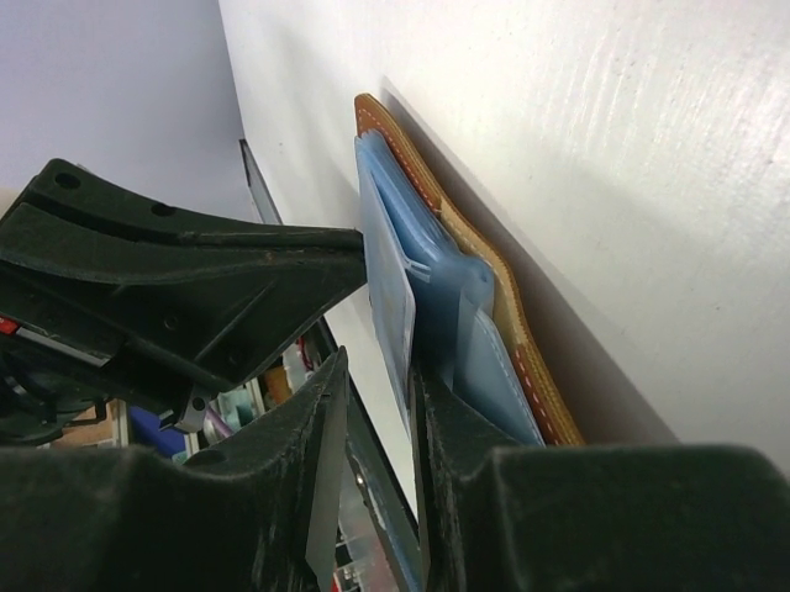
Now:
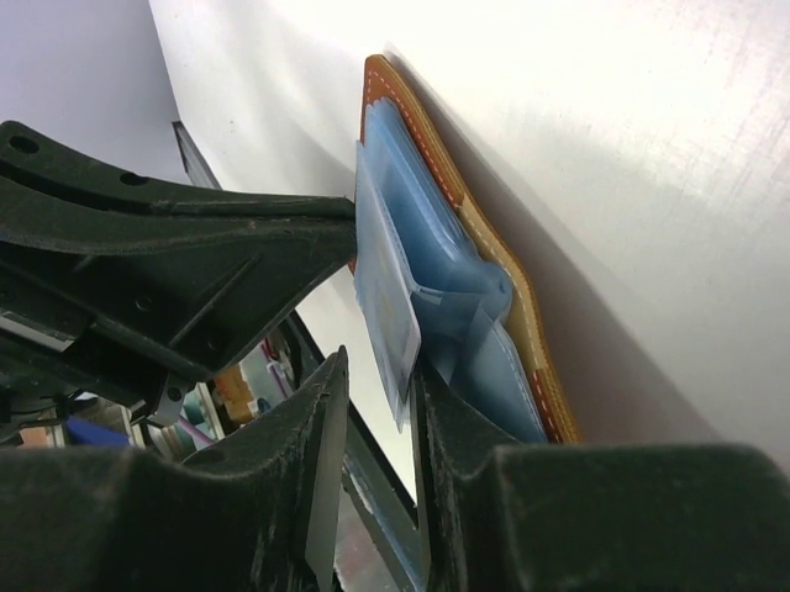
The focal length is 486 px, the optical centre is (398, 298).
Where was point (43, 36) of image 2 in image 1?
[135, 63]
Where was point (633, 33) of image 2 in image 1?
[555, 102]
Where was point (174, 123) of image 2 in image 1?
[241, 141]
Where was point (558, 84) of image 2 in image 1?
[506, 140]
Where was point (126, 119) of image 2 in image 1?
[199, 136]
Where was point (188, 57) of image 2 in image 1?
[251, 84]
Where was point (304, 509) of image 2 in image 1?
on the gripper
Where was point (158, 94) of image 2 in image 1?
[228, 115]
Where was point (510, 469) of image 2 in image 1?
on the gripper
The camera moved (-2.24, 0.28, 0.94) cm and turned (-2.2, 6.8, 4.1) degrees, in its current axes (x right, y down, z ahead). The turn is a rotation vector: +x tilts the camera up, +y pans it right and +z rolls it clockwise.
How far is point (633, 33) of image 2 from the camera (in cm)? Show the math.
Same point in image 1: (555, 102)
Lens distortion: small
Corrected for the turn = (555, 102) rotated by (2.2, -6.8, -4.1) degrees = (481, 77)
Disparity in x = 481 − 633 = -152 px
Pixels from centre = 481 − 398 = 83 px
Depth = (focal length × move right − pixels from centre × move ahead) / disparity = (486 × (-2.24) − 83 × 0.94) / (-152) = (-1088.64 − 78.02) / (-152) = -1166.66 / (-152) = 7.7 cm
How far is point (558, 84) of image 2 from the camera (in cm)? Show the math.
Same point in image 1: (506, 140)
Lens distortion: small
Corrected for the turn = (506, 140) rotated by (2.2, -6.8, -4.1) degrees = (436, 117)
Disparity in x = 436 − 558 = -122 px
Pixels from centre = 436 − 398 = 38 px
Depth = (focal length × move right − pixels from centre × move ahead) / disparity = (486 × (-2.24) − 38 × 0.94) / (-122) = (-1088.64 − 35.72) / (-122) = -1124.36 / (-122) = 9.2 cm
